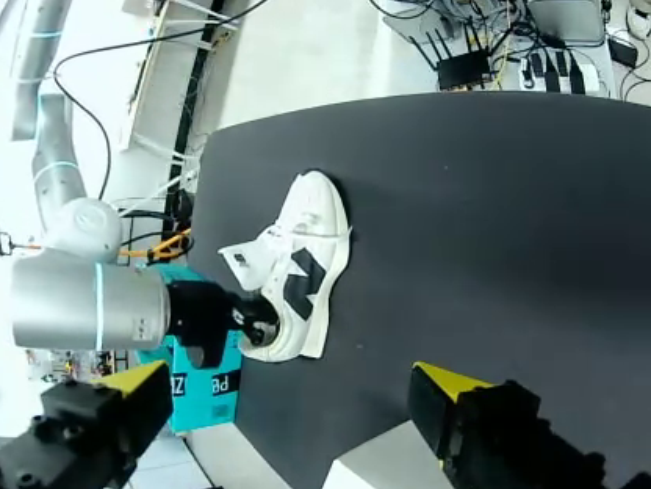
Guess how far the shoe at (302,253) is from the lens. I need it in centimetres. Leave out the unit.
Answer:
44.4
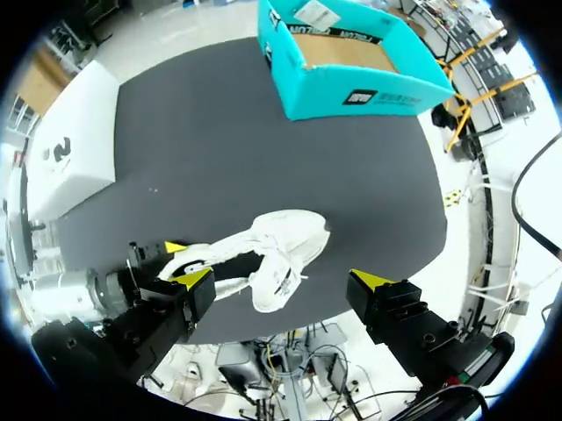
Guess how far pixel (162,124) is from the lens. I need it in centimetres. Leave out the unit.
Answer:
30.5
